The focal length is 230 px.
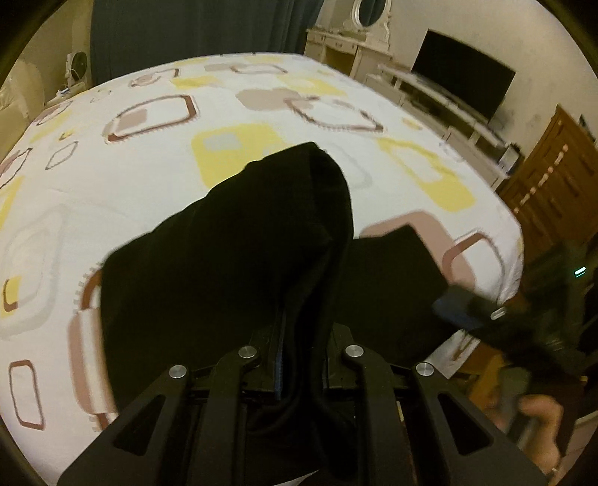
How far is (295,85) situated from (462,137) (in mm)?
1201

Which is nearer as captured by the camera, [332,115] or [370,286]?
[370,286]

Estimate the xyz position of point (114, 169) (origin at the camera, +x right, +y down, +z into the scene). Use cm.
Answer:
(-33.0, -14.1, 29.3)

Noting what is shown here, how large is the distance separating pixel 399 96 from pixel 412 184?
1.611 m

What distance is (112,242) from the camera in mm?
220

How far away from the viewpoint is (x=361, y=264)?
9.48 inches

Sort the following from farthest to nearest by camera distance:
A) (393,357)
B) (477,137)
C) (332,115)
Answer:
(477,137) > (332,115) > (393,357)

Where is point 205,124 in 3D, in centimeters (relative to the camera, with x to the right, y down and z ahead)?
(-20.0, -26.1, 40.5)

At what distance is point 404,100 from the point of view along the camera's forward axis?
4.617 feet

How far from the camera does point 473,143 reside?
3.564 ft

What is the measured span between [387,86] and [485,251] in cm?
183.4

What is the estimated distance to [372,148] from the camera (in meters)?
0.449

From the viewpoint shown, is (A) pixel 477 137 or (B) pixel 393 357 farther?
(A) pixel 477 137

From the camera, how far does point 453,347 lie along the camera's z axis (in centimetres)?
22.2

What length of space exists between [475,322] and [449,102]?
1.685m

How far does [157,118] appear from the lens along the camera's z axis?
408 mm

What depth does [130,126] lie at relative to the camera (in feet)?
1.248

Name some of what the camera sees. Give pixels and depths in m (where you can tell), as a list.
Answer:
- white dresser [344,49]
- wooden cabinet [552,179]
- dark curtain [186,33]
- TV [464,71]
- white sheet [149,179]: 0.290 m
